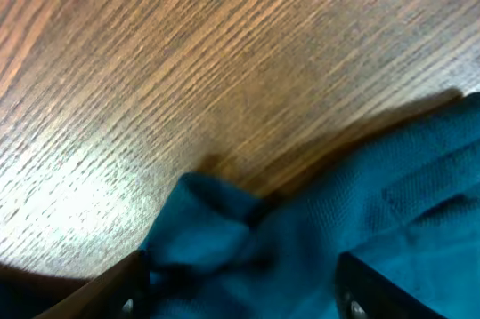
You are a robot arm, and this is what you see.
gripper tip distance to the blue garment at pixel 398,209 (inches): 2.1
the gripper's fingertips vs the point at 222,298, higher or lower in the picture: higher
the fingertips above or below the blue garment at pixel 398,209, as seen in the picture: below
